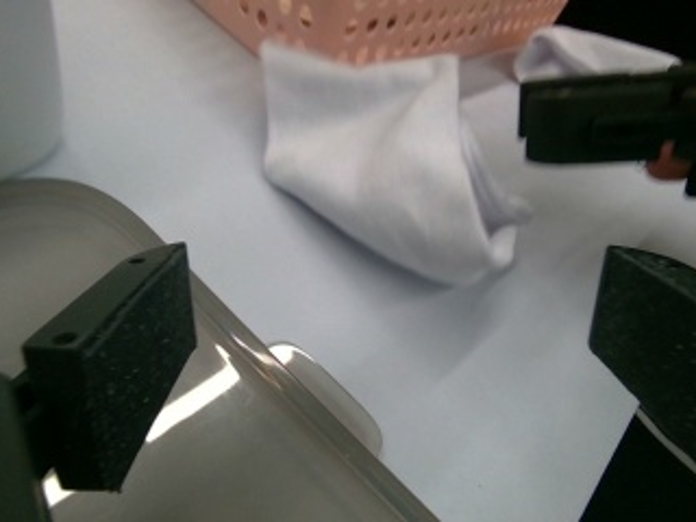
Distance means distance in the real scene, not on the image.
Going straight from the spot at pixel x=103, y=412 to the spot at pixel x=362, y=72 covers 6.5 in.
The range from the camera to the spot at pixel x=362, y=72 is 7.5 in.
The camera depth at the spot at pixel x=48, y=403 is 2.4 in.
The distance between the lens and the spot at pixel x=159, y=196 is 6.8 in.
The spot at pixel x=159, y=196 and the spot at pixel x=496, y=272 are 5.3 in apart.
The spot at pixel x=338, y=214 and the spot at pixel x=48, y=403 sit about 5.1 in from each other.
